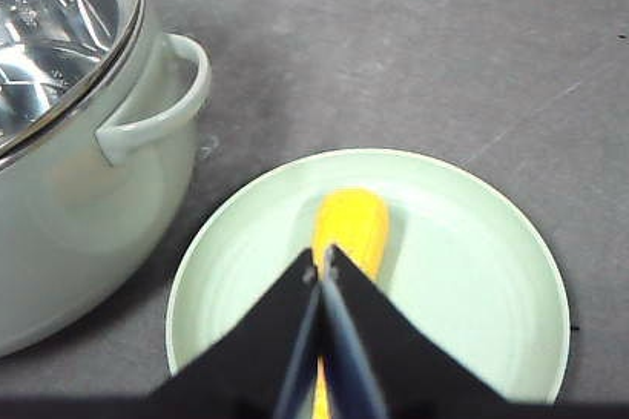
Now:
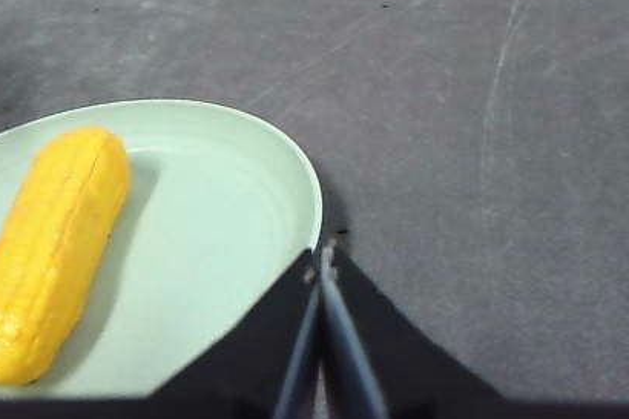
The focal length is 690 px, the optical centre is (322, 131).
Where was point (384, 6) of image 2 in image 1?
[621, 37]
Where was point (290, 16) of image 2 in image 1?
[523, 35]
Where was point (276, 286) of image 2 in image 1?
on the gripper
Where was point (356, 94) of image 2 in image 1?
[590, 158]
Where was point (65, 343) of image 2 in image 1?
hidden
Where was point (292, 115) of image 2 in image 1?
[526, 173]
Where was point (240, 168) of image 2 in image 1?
[483, 239]
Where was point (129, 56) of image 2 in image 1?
[367, 62]
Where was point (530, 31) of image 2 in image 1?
out of view
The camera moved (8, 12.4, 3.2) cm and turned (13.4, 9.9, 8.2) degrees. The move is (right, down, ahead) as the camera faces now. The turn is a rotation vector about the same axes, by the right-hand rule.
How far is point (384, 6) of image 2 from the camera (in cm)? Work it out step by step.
Match in image 1: (621, 37)
Lens distortion: small
With the camera's turn undone = (621, 37) rotated by (-13.4, -9.9, -8.2) degrees = (482, 169)
Parallax in y = 169 − 6 = 163 px
Pixels from centre = 169 − 131 = 38 px
Depth = (focal length × move down − pixels from centre × move ahead) / parallax = (690 × 12.4 − 38 × 3.2) / 163 = (8556 − 121.6) / 163 = 8434.4 / 163 = 51.7 cm
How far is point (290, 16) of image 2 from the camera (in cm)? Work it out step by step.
Match in image 1: (523, 35)
Lens distortion: small
With the camera's turn undone = (523, 35) rotated by (-13.4, -9.9, -8.2) degrees = (394, 179)
Parallax in y = 179 − 16 = 163 px
Pixels from centre = 179 − 131 = 48 px
Depth = (focal length × move down − pixels from centre × move ahead) / parallax = (690 × 12.4 − 48 × 3.2) / 163 = (8556 − 153.6) / 163 = 8402.4 / 163 = 51.5 cm
